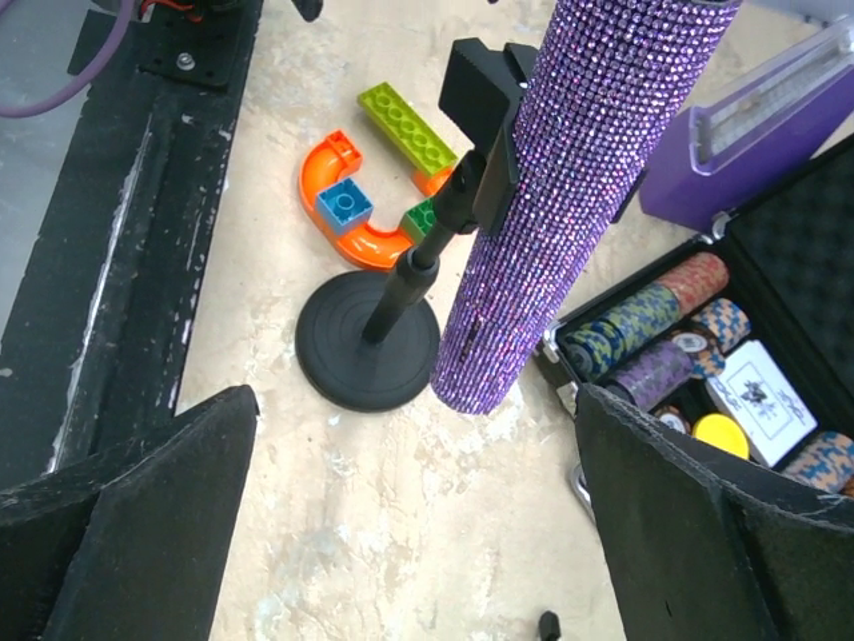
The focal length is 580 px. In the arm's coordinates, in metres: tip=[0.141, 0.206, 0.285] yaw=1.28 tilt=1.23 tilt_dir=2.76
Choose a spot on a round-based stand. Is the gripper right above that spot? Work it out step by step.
Round-based stand: at (367, 374)
Spot straight below the gripper: (307, 522)
Gap right in the image ≈ 0.033 m
Gap up in the image ≈ 0.101 m
Image right, in the arm's axes = (cos(yaw), sin(yaw)) = (cos(1.28), sin(1.28)) = (0.287, 0.958)
Image up, in the arm's axes = (-sin(yaw), cos(yaw)) = (-0.958, 0.287)
Move = gap right × image right + gap up × image up = 0.033 × (0.287, 0.958) + 0.101 × (-0.958, 0.287) = (-0.087, 0.061) m
New position = tip + move = (0.141, 0.206) + (-0.087, 0.061) = (0.054, 0.267) m
Distance to move = √((-0.087)² + 0.061²) = 0.106 m
Lined up (within 0.02 m)? 0.106 ≥ 0.02, so no
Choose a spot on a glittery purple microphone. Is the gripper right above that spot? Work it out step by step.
Glittery purple microphone: at (626, 50)
Spot straight below the gripper: (307, 522)
Gap right in the image ≈ 0.034 m
Gap up in the image ≈ 0.077 m
Image right, in the arm's axes = (cos(yaw), sin(yaw)) = (cos(1.28), sin(1.28)) = (0.287, 0.958)
Image up, in the arm's axes = (-sin(yaw), cos(yaw)) = (-0.958, 0.287)
Move = gap right × image right + gap up × image up = 0.034 × (0.287, 0.958) + 0.077 × (-0.958, 0.287) = (-0.064, 0.055) m
New position = tip + move = (0.141, 0.206) + (-0.064, 0.055) = (0.077, 0.261) m
Distance to move = √((-0.064)² + 0.055²) = 0.084 m
Lined up (within 0.02 m)? 0.084 ≥ 0.02, so no
